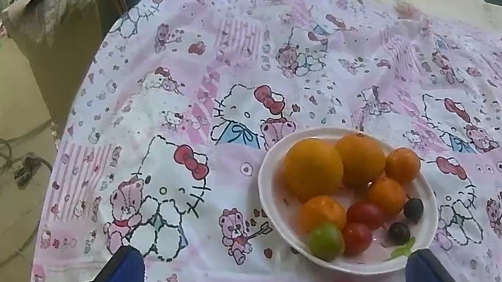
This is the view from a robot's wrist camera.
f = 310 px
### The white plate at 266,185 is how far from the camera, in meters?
0.307 m.

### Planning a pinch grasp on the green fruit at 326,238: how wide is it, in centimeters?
3.1 cm.

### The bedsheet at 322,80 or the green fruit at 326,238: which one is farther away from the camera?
The bedsheet.

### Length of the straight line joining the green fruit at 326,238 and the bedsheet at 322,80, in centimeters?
27.7 cm.

